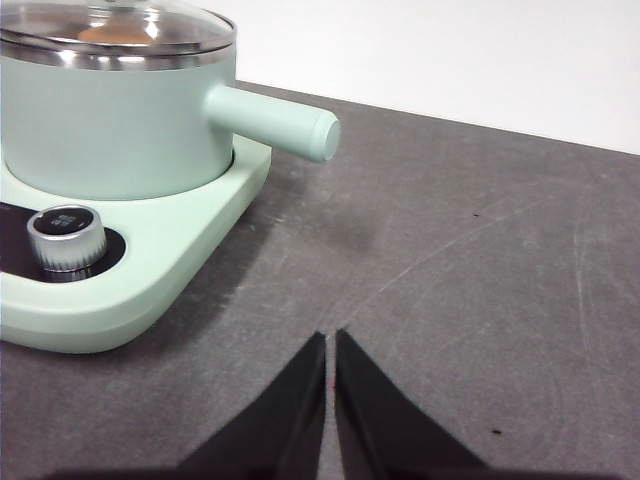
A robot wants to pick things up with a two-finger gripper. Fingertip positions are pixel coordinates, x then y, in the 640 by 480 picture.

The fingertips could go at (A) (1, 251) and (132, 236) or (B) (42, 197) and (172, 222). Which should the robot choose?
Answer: A

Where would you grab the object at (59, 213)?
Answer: [[6, 256], [127, 236]]

